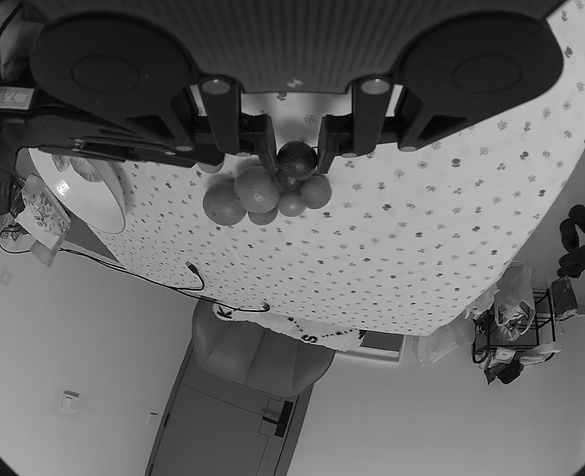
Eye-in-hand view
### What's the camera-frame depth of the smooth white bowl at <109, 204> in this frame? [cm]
32.6 cm

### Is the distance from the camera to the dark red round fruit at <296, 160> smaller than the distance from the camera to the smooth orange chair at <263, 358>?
Yep

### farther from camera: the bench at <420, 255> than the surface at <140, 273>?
Nope

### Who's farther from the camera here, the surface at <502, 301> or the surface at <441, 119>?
The surface at <502, 301>

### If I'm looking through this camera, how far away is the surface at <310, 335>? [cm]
76.5 cm

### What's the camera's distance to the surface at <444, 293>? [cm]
30.3 cm

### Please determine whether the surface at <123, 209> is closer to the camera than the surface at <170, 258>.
Yep

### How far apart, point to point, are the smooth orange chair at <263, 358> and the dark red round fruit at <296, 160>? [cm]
85.0 cm

